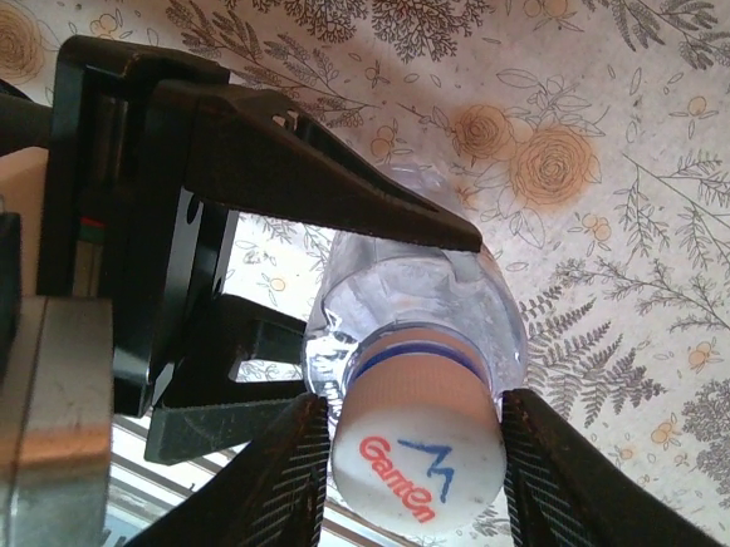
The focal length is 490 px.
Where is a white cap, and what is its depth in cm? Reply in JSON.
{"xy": [417, 447], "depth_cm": 8.6}
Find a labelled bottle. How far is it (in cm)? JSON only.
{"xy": [415, 339], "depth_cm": 10.1}
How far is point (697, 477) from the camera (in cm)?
32.4
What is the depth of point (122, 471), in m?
0.323
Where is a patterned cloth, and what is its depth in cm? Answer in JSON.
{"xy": [604, 94], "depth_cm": 24.3}
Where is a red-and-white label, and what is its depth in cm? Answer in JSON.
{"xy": [375, 449], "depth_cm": 8.7}
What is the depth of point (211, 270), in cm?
16.0
